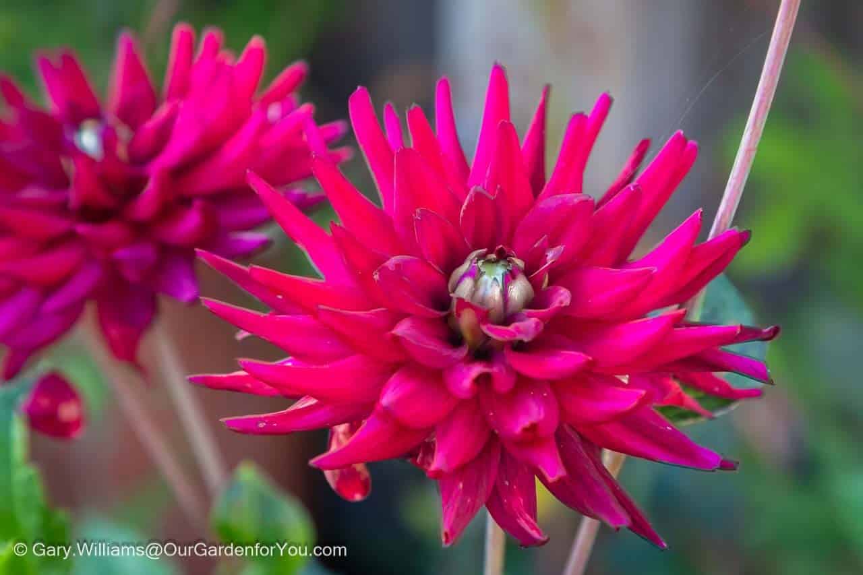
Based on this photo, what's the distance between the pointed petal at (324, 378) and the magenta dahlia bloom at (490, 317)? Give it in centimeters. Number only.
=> 4.4
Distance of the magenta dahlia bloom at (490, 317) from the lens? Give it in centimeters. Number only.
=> 28.5
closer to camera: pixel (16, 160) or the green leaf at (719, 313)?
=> green leaf at (719, 313)
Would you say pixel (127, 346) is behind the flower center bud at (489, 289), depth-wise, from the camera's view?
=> Yes
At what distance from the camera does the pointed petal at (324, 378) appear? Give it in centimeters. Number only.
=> 26.0
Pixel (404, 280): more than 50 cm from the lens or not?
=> No
